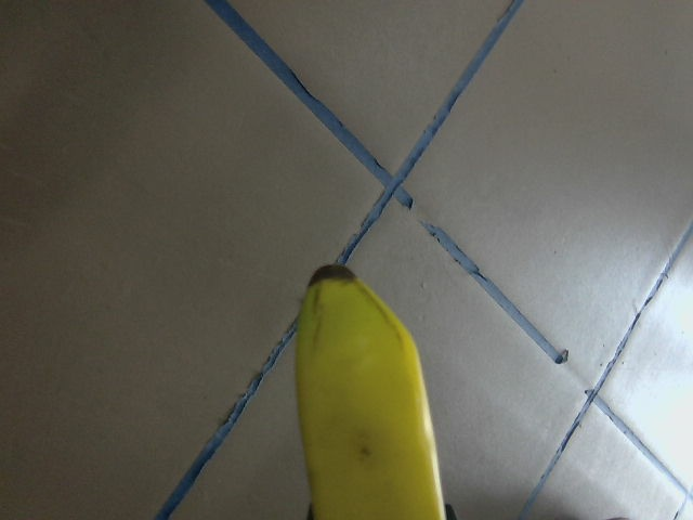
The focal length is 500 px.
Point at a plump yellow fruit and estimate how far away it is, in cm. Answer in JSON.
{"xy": [366, 430], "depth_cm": 11.9}
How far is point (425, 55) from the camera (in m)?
0.378
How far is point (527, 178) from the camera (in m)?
0.463
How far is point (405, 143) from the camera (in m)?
0.387
